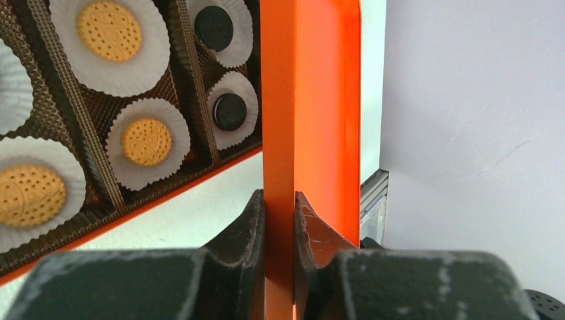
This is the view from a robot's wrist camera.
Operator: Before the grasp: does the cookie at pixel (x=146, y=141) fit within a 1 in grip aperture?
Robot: no
